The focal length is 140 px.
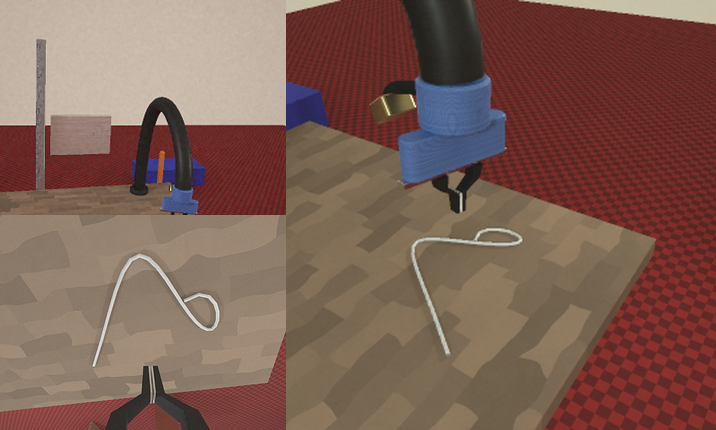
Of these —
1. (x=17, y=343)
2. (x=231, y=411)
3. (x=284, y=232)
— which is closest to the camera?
(x=284, y=232)

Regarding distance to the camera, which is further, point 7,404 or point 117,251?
point 7,404

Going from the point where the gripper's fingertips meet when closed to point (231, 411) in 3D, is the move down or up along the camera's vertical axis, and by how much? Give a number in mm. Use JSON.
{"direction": "down", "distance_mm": 1039}

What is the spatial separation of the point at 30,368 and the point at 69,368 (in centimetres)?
6.9

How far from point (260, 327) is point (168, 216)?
0.583ft

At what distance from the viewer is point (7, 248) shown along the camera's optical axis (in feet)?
0.473

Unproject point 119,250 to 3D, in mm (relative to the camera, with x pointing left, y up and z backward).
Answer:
(24, 73, -142)

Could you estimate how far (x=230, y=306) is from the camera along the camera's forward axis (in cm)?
17.0

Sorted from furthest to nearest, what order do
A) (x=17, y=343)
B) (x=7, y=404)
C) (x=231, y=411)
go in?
1. (x=231, y=411)
2. (x=7, y=404)
3. (x=17, y=343)

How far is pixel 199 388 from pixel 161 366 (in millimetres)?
94

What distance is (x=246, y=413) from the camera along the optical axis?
1718 mm

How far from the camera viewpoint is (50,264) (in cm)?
15.2

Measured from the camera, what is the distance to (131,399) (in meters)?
1.628

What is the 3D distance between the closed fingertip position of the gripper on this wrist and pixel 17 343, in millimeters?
222

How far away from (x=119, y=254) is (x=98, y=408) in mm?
2064

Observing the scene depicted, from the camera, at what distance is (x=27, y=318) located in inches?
7.45

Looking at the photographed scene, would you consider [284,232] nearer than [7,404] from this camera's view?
Yes

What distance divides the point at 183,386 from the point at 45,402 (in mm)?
291

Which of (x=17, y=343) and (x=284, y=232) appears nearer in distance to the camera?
(x=284, y=232)

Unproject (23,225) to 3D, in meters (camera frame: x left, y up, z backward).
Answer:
(0.114, 0.092, -0.134)

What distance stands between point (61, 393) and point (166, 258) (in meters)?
0.309

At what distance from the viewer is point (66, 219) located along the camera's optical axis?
13.0cm

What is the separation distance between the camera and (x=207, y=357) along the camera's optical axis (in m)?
0.216

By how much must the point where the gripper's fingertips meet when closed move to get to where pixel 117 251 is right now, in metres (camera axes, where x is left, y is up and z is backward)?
(0.032, 0.111, -0.030)

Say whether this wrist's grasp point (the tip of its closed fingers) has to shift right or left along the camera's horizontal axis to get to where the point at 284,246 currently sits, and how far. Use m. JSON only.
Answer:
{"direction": "right", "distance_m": 0.132}

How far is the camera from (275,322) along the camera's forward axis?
0.591ft

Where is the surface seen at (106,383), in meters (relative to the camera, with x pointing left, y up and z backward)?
(0.068, -0.113, -0.259)
